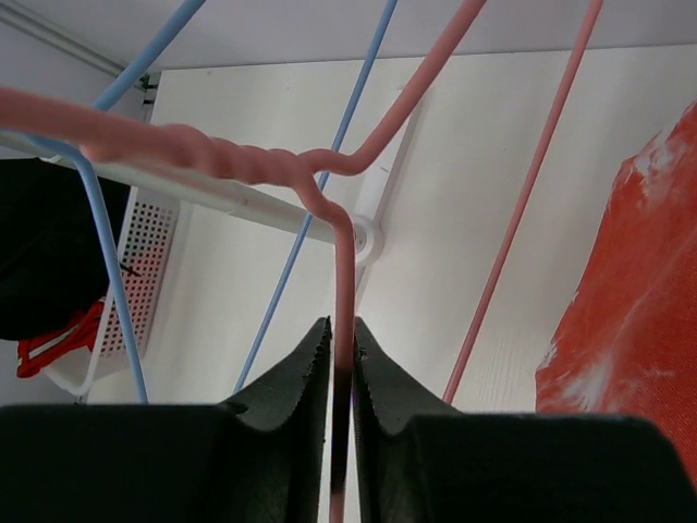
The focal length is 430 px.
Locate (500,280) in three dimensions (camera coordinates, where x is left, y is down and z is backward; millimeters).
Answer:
(-156, 16, -438)

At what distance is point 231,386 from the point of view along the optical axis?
1.989 feet

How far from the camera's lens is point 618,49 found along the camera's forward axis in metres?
0.405

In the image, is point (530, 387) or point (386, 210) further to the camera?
point (386, 210)

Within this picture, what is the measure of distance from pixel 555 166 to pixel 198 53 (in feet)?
1.794

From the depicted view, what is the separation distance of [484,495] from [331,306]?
495mm

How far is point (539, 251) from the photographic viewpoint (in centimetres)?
42.2

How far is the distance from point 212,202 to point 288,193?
324 millimetres

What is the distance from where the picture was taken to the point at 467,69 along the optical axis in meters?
0.478

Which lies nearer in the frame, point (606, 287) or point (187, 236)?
point (606, 287)

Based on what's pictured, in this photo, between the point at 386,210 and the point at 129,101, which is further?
the point at 129,101

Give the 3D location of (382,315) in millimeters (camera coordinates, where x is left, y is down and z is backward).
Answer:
(-40, 59, -500)

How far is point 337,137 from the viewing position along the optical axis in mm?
528

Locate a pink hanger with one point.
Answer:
(343,256)

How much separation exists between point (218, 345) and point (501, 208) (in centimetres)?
43.3

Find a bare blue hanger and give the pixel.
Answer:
(285,276)

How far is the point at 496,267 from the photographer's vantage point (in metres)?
0.440

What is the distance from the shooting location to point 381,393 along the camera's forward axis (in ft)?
0.275

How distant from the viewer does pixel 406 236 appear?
495 millimetres

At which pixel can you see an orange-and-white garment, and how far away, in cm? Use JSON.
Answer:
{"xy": [643, 305], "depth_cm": 20.9}
